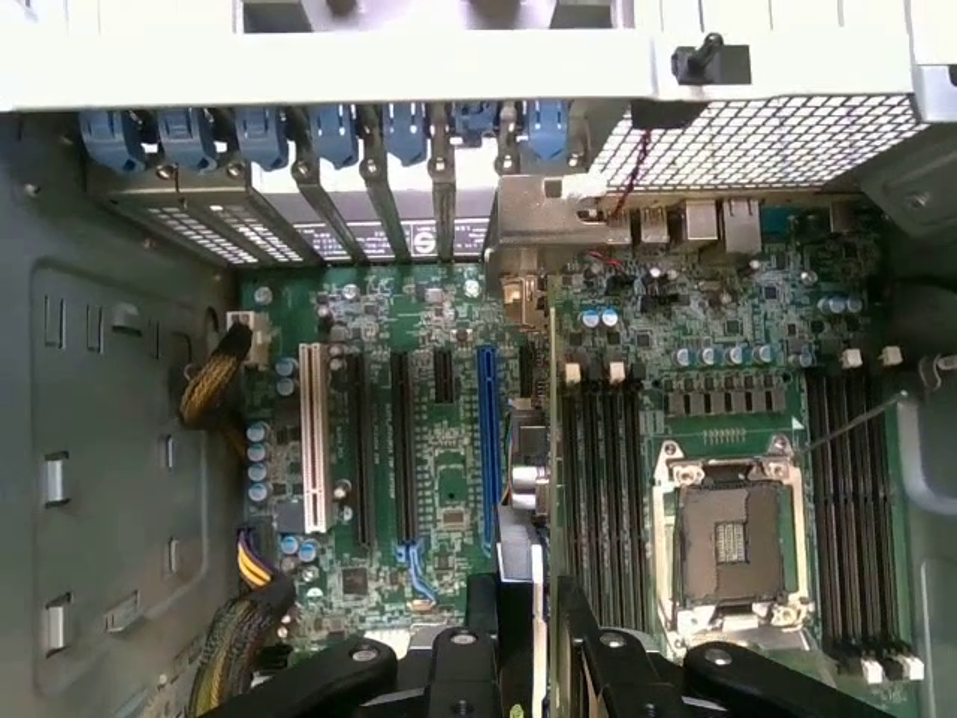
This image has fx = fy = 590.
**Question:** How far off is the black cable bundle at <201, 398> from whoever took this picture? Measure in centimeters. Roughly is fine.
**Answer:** 21

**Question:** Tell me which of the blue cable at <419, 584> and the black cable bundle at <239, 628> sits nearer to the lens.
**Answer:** black cable bundle

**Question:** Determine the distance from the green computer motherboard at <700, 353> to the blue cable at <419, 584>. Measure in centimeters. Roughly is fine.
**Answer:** 17

